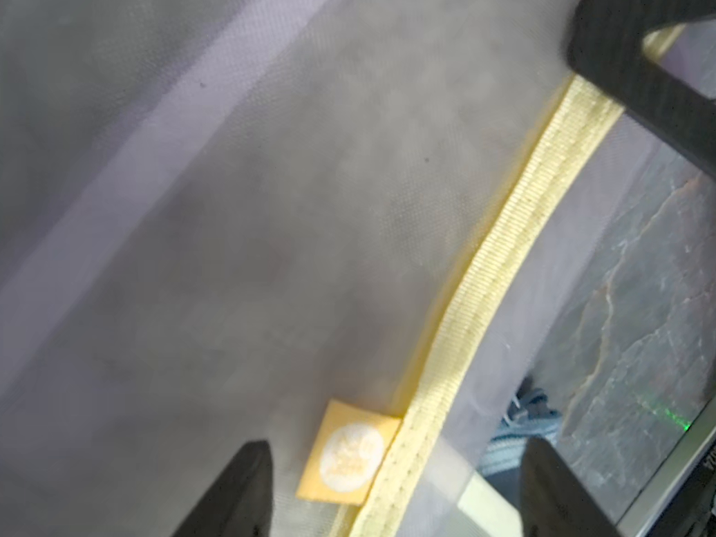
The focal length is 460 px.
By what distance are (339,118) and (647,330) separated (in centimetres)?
17.5

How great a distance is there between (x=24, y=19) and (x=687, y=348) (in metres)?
0.277

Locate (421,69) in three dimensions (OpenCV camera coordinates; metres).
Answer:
(0.015, -0.044, 0.104)

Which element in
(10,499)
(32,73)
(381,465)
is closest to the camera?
(32,73)

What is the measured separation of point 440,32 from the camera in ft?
0.338

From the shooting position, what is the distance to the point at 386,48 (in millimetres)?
99

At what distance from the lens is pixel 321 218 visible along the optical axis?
0.108 m

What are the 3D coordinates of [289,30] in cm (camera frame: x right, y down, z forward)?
(-1.4, -4.5, 9.0)

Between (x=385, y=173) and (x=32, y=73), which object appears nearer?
(x=32, y=73)

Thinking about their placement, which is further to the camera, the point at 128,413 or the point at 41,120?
the point at 128,413

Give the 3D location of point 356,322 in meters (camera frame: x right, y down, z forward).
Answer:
(0.000, 0.012, 0.122)

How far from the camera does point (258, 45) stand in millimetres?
89

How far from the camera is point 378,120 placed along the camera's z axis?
105 mm

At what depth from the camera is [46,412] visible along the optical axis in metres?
0.095

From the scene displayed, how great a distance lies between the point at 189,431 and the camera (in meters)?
0.111

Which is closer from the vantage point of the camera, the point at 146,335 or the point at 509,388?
the point at 146,335

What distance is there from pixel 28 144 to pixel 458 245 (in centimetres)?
9.8

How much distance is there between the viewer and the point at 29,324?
0.291 ft

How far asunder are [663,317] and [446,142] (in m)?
0.154

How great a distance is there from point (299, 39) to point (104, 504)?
0.099m

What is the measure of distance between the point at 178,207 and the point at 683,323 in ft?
0.757

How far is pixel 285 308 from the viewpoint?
0.368 ft

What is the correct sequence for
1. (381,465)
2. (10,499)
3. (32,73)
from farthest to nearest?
(381,465) → (10,499) → (32,73)
